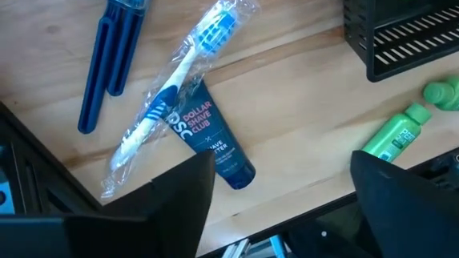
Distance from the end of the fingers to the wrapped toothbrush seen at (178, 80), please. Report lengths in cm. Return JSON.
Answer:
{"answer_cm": 11.6}
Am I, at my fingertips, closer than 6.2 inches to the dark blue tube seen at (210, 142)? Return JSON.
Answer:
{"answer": true}
